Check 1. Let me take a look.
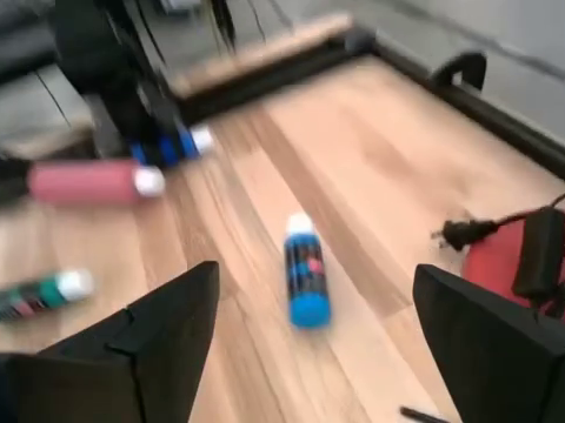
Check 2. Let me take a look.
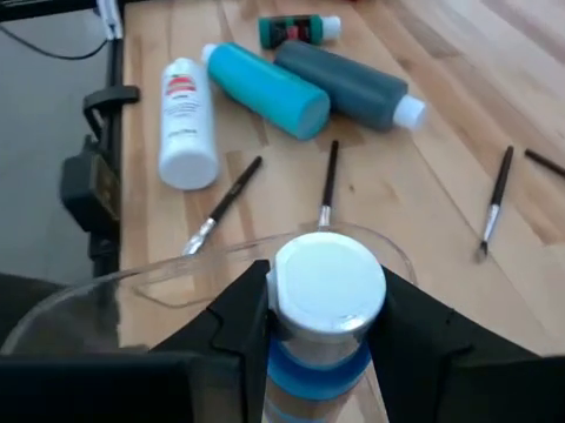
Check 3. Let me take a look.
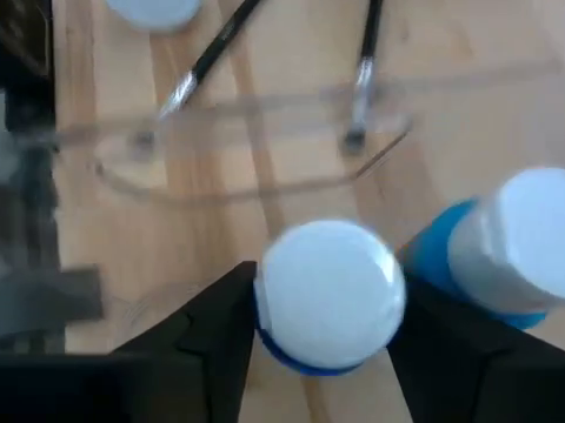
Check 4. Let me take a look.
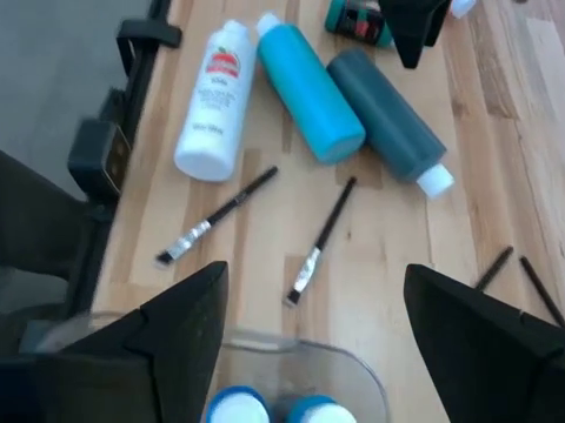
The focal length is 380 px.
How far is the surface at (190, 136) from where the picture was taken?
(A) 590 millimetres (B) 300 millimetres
B
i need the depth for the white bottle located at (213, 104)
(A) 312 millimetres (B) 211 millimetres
A
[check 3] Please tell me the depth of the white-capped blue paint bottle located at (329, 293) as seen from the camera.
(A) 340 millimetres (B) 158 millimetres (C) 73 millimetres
C
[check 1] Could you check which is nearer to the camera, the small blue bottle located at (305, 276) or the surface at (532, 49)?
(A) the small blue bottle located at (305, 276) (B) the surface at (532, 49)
A
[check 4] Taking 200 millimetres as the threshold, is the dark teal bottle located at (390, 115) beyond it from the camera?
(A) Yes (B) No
A
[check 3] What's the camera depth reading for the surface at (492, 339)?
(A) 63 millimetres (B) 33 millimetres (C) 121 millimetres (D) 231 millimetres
A
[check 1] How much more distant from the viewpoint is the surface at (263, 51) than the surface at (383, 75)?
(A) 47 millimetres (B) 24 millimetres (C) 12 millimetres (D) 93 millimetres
D
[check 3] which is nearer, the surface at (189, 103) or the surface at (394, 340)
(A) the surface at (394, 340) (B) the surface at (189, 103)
A
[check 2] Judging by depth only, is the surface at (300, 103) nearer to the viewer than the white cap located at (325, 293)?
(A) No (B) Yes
A
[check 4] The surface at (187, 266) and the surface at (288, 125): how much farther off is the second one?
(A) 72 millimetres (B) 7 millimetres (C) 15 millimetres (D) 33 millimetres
A
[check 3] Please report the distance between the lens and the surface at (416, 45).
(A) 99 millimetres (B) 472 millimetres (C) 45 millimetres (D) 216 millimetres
D
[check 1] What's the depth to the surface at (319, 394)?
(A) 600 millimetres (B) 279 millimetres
B
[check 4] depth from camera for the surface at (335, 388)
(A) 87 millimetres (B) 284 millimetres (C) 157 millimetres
B
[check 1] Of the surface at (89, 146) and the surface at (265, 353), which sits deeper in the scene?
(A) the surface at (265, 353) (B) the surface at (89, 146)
B
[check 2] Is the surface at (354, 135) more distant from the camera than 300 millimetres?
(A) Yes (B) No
A
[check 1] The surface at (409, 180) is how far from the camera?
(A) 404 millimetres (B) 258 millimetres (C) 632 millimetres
A
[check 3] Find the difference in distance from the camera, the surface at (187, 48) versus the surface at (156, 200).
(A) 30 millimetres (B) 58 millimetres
A
